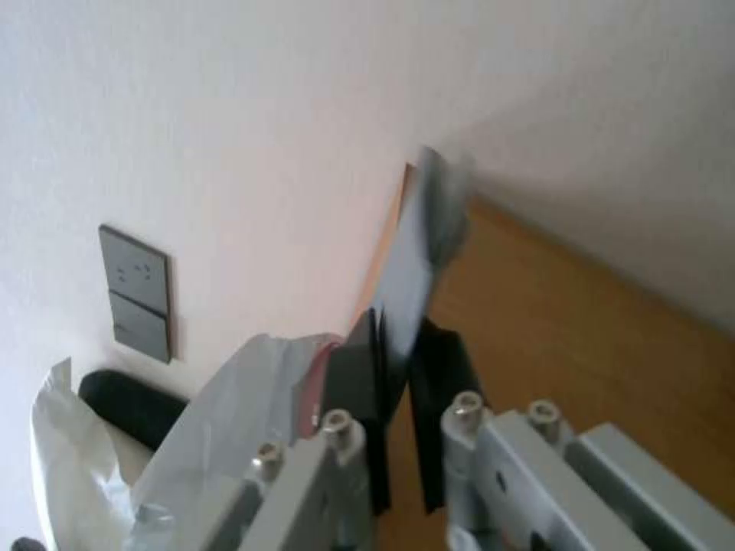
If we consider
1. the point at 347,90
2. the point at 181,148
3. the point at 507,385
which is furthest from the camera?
the point at 181,148

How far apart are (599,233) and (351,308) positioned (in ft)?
0.788

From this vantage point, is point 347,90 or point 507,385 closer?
point 507,385

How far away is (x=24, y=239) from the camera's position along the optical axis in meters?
0.478

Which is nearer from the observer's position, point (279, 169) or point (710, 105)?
point (710, 105)

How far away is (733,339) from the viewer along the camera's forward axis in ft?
1.071

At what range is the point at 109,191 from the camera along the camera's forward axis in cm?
40.6

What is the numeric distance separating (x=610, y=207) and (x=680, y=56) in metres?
0.087

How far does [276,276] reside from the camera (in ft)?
1.356

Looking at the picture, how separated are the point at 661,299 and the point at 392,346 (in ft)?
1.065

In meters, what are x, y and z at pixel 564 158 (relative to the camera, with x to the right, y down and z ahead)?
(0.150, -0.069, 0.280)

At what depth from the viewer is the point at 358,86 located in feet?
0.945

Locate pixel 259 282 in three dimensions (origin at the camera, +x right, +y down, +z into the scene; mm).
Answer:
(-123, 3, 426)

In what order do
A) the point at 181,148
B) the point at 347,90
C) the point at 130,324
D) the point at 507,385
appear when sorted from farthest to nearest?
the point at 130,324 > the point at 181,148 > the point at 347,90 > the point at 507,385

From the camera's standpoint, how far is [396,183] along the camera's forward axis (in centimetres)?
32.3

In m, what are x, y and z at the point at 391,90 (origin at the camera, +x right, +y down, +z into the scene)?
(0.019, -0.108, 0.284)

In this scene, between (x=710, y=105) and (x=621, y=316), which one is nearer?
(x=710, y=105)

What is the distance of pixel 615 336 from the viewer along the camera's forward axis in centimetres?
29.1

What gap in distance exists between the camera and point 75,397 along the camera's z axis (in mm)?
563

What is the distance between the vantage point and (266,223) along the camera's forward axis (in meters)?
0.378

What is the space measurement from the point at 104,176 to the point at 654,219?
521mm

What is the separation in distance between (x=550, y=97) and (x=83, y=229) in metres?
0.510

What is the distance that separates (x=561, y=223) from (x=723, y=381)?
0.168 m
